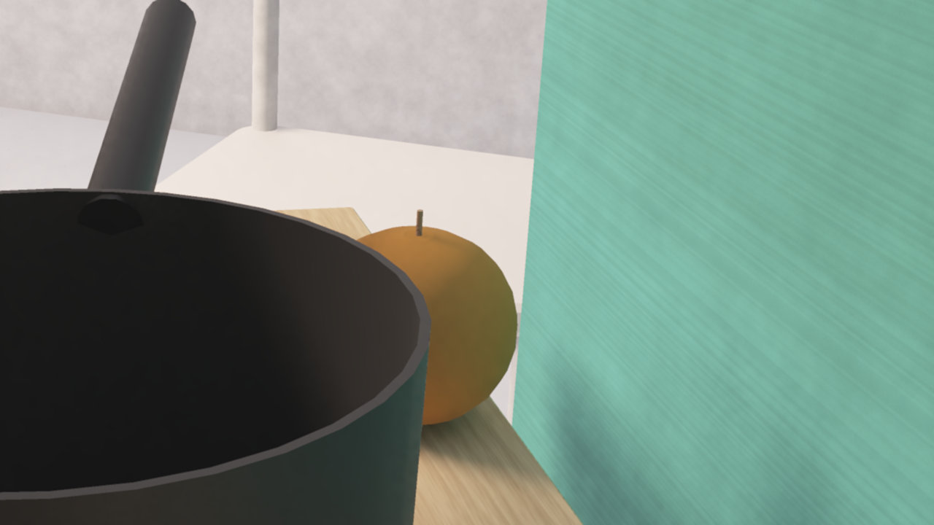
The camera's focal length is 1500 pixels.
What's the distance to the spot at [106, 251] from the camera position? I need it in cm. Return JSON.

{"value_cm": 49.3}

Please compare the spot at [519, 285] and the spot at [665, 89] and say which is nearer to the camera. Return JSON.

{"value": "spot at [665, 89]"}

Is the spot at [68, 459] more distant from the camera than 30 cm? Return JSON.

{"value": true}

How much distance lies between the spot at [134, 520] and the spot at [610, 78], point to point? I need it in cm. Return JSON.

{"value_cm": 49.8}

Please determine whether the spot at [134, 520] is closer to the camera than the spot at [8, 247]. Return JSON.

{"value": true}

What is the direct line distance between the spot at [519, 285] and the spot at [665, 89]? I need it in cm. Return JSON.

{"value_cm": 58.1}

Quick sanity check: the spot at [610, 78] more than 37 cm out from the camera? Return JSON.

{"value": true}

